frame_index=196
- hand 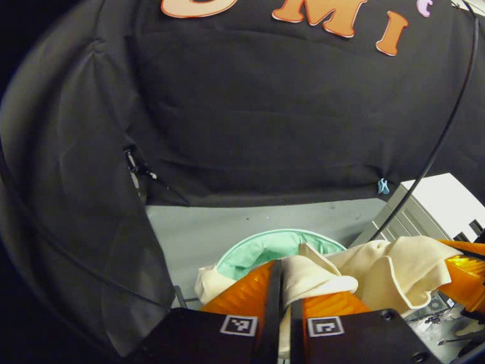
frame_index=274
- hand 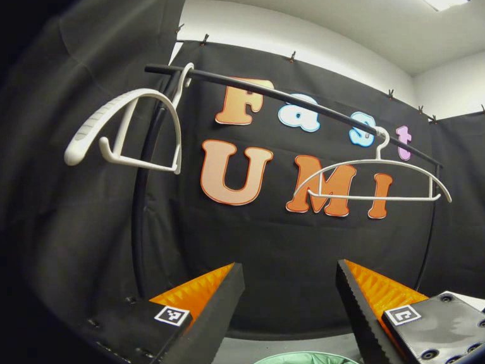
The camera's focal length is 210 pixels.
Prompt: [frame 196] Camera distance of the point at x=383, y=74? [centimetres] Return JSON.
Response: {"value_cm": 61.0}

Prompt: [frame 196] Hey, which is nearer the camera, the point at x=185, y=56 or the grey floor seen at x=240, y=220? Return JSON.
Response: {"value": "point at x=185, y=56"}

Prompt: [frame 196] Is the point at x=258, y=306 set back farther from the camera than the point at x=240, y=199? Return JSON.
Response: {"value": false}

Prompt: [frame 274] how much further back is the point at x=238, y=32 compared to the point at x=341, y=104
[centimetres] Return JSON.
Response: {"value_cm": 31.9}

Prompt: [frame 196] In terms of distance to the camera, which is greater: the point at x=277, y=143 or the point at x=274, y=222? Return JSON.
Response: {"value": "point at x=274, y=222"}

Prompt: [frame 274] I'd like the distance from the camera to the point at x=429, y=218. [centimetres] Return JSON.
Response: {"value_cm": 93.2}

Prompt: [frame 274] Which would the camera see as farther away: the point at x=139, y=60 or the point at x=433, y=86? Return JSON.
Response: {"value": "point at x=433, y=86"}

